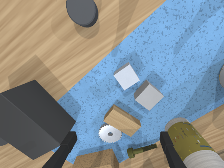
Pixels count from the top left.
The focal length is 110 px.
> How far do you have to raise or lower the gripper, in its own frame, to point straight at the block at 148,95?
0.7 cm up
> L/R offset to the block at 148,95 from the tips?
4.5 cm right
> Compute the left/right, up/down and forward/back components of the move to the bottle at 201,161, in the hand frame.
11.3 cm right / 6.3 cm down / 1.9 cm forward
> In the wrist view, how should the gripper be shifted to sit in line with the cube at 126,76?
0.7 cm right / 4.1 cm up
